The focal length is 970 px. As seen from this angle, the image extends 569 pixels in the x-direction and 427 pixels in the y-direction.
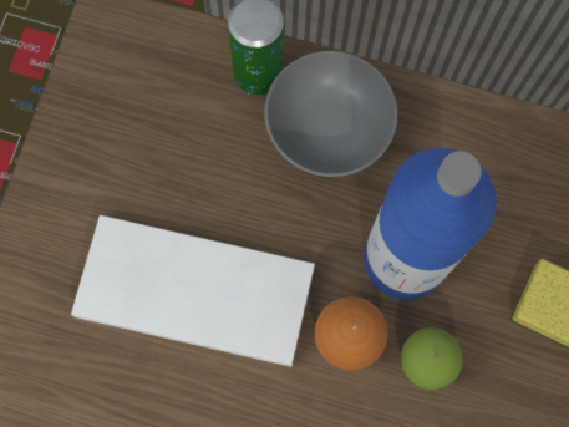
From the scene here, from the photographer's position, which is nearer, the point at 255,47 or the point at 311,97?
the point at 255,47

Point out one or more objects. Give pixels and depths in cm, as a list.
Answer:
- bottle [428, 222]: 75.1 cm
- can [255, 44]: 92.3 cm
- bowl [330, 113]: 104.2 cm

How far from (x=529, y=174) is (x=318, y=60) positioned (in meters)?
0.258

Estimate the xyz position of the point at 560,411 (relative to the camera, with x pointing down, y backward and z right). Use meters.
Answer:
(0.201, -0.969, 0.281)

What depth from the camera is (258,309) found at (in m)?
0.969

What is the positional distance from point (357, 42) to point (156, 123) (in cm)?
83.6

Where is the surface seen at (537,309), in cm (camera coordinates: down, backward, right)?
(9.7, -96.4, 25.5)

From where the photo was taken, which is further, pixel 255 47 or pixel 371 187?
pixel 371 187

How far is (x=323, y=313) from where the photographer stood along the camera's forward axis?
3.101 ft

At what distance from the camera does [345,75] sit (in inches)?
40.87

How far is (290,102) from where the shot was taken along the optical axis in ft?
3.402

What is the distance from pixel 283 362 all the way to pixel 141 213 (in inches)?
8.58

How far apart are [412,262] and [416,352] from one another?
0.458ft

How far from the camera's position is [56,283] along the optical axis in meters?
0.997

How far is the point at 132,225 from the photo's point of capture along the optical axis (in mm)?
990

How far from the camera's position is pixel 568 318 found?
96.2 centimetres

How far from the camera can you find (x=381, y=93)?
3.357 feet
